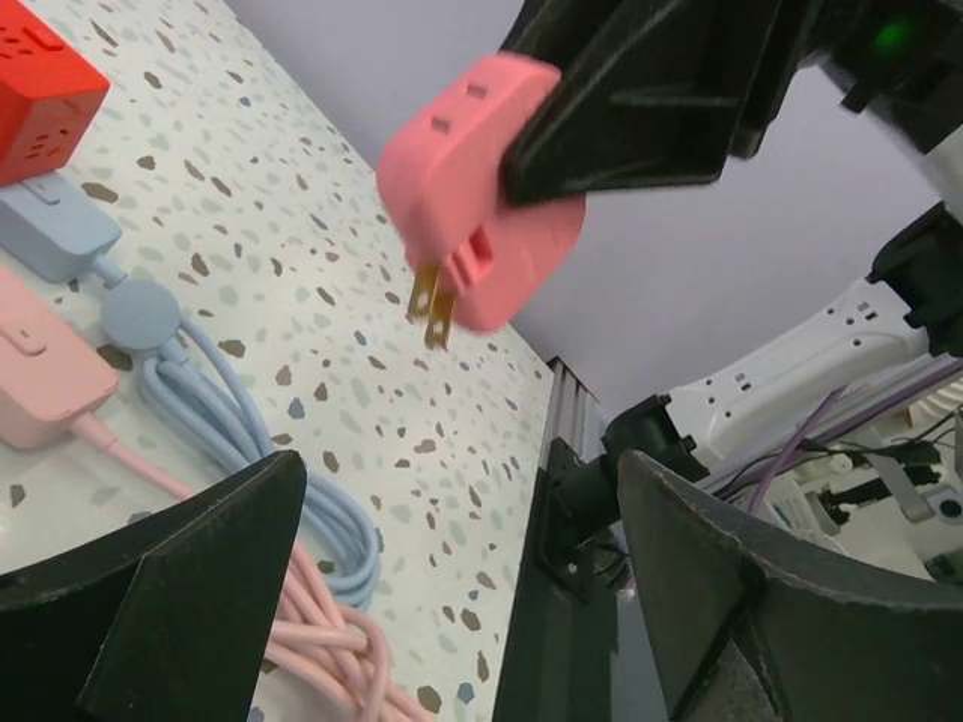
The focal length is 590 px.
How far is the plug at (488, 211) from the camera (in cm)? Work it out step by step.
Physical size: about 6.7 cm
Edges: (457, 82), (514, 314)
Size in the image = sqrt((514 - 457)^2 + (314 - 82)^2) = 239 px
Depth = focal length * physical size / size in the image = 590 * 6.7 / 239 = 16.5 cm
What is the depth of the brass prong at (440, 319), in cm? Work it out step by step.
Physical size: about 1.5 cm
Edges: (435, 346), (445, 294)
Size in the image = sqrt((445 - 435)^2 + (346 - 294)^2) = 53 px
Depth = focal length * physical size / size in the image = 590 * 1.5 / 53 = 16.7 cm
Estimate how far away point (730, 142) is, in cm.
17.8
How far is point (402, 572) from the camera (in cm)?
38.1
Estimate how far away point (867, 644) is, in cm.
5.2
